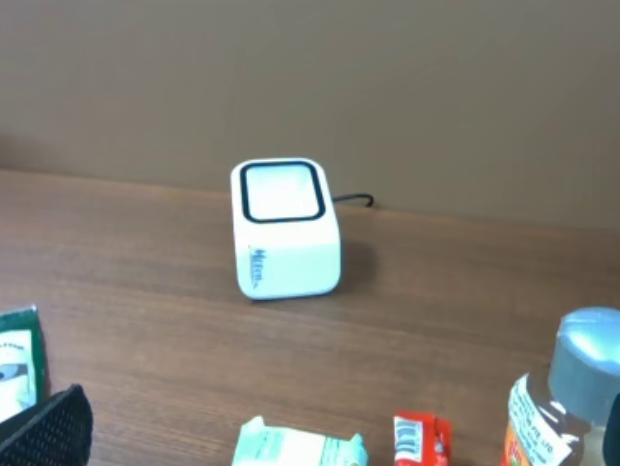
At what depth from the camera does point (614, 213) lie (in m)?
0.569

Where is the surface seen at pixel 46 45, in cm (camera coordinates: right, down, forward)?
(-32.2, -23.1, 67.2)

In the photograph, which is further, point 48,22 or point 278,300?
point 48,22

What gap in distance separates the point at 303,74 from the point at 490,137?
0.220 meters

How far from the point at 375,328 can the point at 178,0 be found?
1.396ft

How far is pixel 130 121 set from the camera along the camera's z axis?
68.8 cm

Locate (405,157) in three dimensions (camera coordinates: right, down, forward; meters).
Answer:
(0.111, -0.087, 0.608)

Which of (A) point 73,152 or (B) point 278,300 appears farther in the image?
(A) point 73,152

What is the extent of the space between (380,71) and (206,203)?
26.1 cm

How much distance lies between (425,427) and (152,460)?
6.30 inches

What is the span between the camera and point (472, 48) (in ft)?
1.751

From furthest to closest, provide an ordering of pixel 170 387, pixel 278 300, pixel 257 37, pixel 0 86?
pixel 0 86
pixel 257 37
pixel 278 300
pixel 170 387

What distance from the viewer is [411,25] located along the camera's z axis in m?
0.541

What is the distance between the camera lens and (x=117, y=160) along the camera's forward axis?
72.1cm

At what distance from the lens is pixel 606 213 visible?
0.572 metres

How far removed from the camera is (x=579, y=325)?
174mm

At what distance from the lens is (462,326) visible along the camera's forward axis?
42.8cm

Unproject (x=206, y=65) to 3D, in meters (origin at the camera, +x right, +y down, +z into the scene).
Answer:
(-0.119, -0.195, 0.625)

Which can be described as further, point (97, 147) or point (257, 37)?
point (97, 147)

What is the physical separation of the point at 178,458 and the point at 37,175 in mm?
558

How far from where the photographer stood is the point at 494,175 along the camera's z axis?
0.588 m

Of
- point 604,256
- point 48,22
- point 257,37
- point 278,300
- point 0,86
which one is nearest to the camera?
point 278,300

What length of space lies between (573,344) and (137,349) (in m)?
0.329
